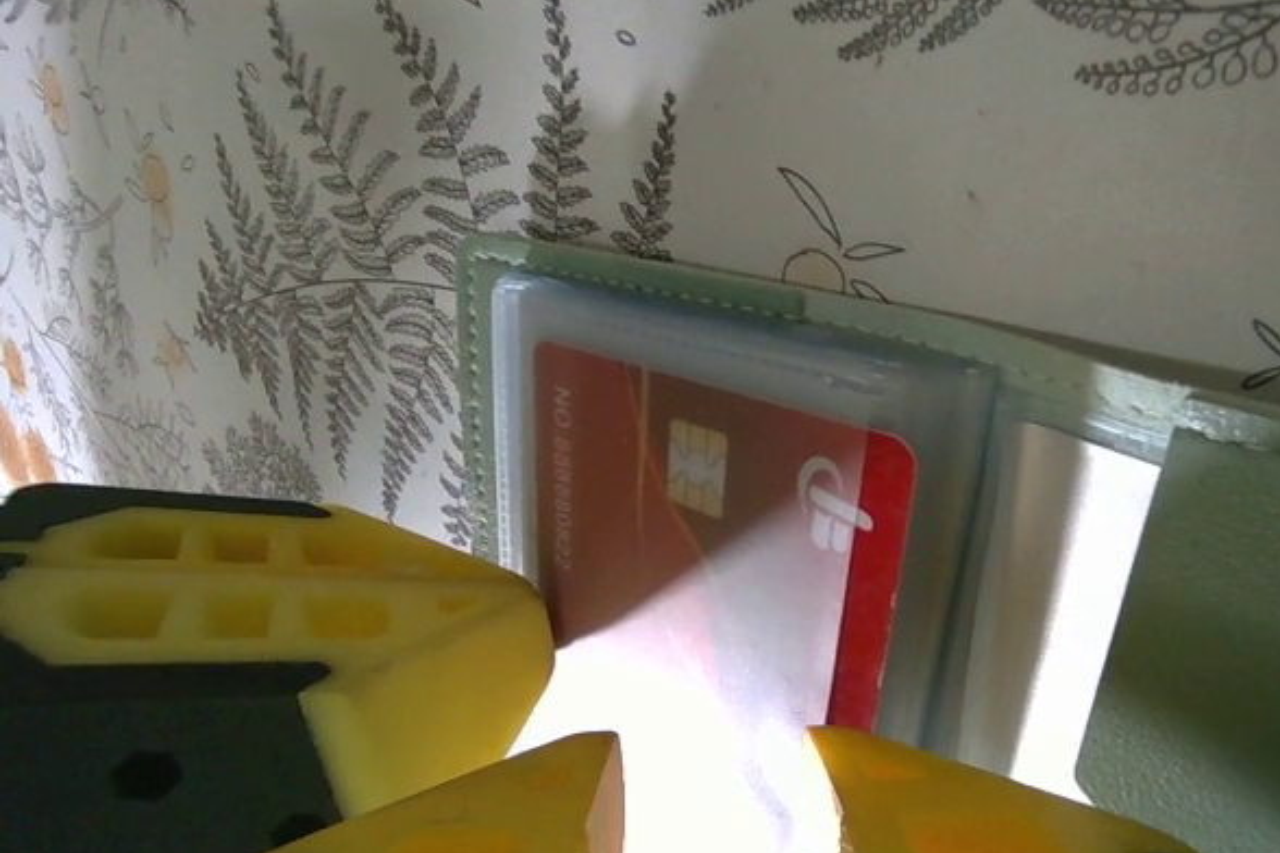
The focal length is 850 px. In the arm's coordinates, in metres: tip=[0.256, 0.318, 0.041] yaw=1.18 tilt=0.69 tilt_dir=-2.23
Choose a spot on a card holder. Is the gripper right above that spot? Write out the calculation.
Card holder: pixel (1235, 738)
Where the gripper would land: (783, 712)
Gap right in the picture ~ 0.046 m
Gap up in the picture ~ 0.011 m (measured parallel to the ground, though from here the point appears below the landing spot)
Picture right, in the arm's axes = (cos(yaw), sin(yaw)) = (cos(1.18), sin(1.18)) = (0.381, 0.925)
Picture up, in the arm's axes = (-sin(yaw), cos(yaw)) = (-0.925, 0.381)
Move = gap right * picture right + gap up * picture up = 0.046 * (0.381, 0.925) + 0.011 * (-0.925, 0.381) = (0.007, 0.047) m
Target = tip + move = (0.256, 0.318) + (0.007, 0.047) = (0.263, 0.365) m
Length of the move = sqrt(0.007**2 + 0.047**2) = 0.048 m
Lined up (within 0.02 m)? 0.048 >= 0.02, so no
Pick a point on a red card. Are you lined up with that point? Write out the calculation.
Red card: pixel (723, 532)
Where the gripper would land: (783, 712)
Gap right in the picture ~ -0.007 m
Gap up in the picture ~ 0.023 m
Picture right, in the arm's axes = (cos(yaw), sin(yaw)) = (cos(1.18), sin(1.18)) = (0.381, 0.925)
Picture up, in the arm's axes = (-sin(yaw), cos(yaw)) = (-0.925, 0.381)
Move = gap right * picture right + gap up * picture up = -0.007 * (0.381, 0.925) + 0.023 * (-0.925, 0.381) = (-0.024, 0.002) m
Target = tip + move = (0.256, 0.318) + (-0.024, 0.002) = (0.232, 0.320) m
Length of the move = sqrt((-0.024)**2 + 0.002**2) = 0.024 m
Lined up (within 0.02 m)? 0.024 >= 0.02, so no
